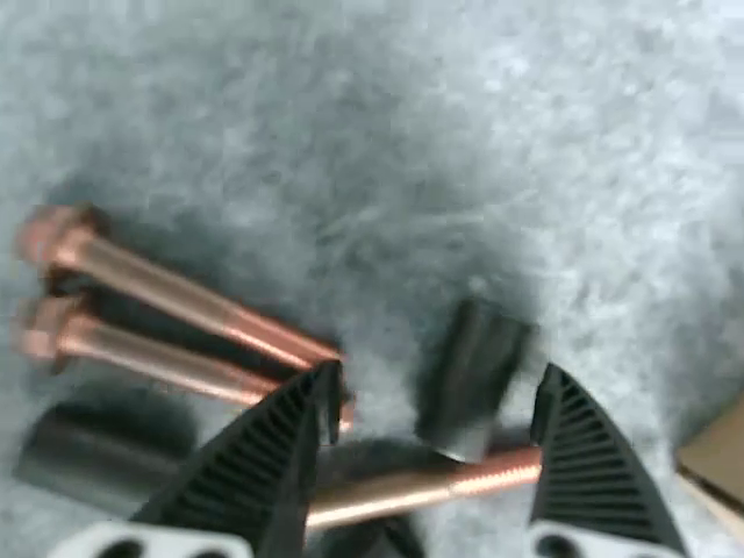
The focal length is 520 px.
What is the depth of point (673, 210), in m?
0.119
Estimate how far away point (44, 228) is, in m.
0.108
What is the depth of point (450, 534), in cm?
12.2
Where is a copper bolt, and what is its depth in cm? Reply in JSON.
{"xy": [419, 494], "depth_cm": 11.4}
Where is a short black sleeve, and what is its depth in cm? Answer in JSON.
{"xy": [471, 372], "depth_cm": 10.8}
